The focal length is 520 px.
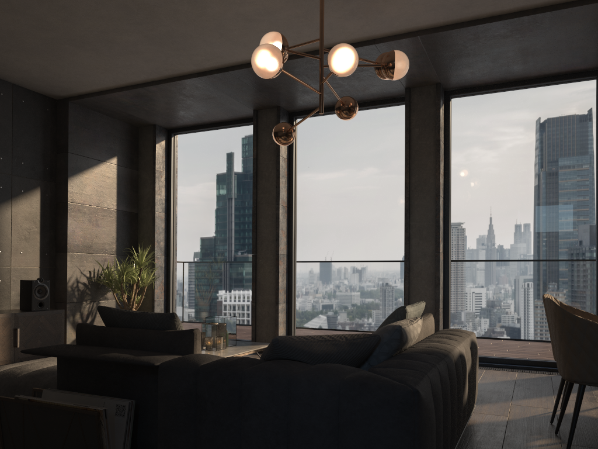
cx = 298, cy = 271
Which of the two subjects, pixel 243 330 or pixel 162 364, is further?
pixel 243 330

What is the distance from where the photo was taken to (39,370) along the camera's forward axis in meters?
3.11

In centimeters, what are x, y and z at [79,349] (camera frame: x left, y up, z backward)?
(108, -38, -254)

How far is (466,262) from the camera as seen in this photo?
222 inches

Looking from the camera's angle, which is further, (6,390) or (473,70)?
(473,70)

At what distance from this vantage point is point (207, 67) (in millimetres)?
5247

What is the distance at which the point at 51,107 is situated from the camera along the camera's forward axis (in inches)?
243

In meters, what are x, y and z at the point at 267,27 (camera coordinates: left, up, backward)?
(0.27, 2.08, -4.39)

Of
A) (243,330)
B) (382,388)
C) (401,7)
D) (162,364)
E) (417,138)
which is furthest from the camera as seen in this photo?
(243,330)

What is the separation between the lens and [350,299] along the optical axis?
6.20 metres

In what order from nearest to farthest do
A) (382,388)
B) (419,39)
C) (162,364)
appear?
(382,388)
(162,364)
(419,39)

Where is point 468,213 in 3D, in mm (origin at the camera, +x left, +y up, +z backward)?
(-1850, 636, -5644)

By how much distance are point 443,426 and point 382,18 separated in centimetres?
340

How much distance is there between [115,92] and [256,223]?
7.18 ft

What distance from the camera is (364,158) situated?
20.1ft

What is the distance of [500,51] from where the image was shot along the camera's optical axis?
471 centimetres

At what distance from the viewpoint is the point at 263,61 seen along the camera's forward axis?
2.89 m

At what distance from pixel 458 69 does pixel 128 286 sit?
16.1 feet

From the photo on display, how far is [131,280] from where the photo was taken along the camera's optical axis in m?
6.29

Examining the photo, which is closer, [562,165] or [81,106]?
[562,165]

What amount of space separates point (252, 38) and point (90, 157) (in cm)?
297

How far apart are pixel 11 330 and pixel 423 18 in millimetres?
4800

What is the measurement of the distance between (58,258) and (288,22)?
12.8 feet
